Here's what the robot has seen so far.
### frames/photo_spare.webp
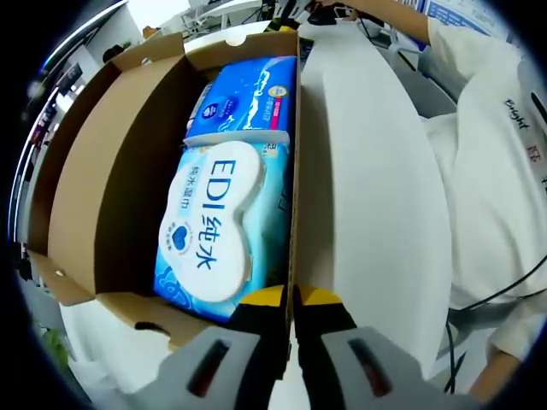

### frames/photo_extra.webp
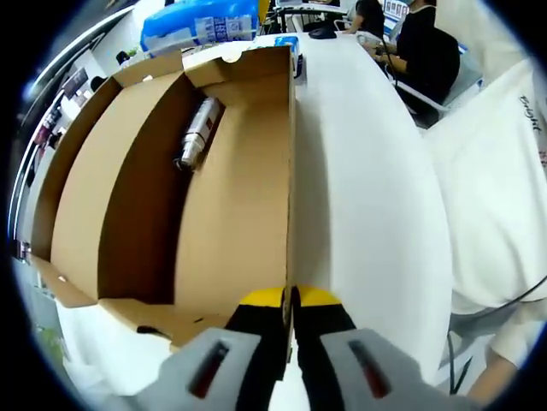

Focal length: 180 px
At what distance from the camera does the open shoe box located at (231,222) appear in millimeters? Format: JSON {"estimate_mm": 175}
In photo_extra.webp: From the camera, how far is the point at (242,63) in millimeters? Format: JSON {"estimate_mm": 170}
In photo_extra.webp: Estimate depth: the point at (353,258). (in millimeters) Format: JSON {"estimate_mm": 155}
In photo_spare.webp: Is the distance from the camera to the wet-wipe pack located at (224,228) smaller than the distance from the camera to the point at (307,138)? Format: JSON {"estimate": true}
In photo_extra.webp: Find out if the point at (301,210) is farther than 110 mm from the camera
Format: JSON {"estimate": true}
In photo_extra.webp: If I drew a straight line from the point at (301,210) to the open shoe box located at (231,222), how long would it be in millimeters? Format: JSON {"estimate_mm": 71}
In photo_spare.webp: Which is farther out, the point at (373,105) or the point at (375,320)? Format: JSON {"estimate": "point at (373,105)"}
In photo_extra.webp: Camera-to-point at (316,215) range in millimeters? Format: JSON {"estimate_mm": 172}
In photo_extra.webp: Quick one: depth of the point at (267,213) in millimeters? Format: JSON {"estimate_mm": 174}
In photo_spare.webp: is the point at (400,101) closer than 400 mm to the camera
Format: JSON {"estimate": true}
